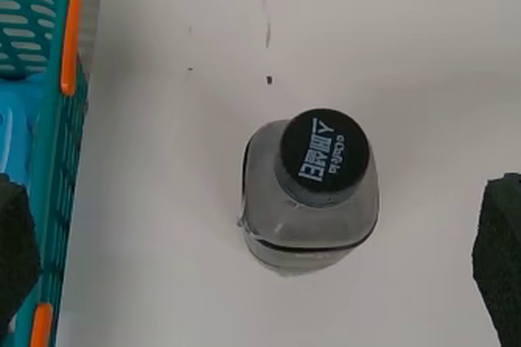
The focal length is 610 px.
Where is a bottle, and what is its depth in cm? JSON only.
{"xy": [310, 178], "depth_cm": 24.5}
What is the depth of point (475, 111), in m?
0.448
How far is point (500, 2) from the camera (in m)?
0.483
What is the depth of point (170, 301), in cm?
38.3
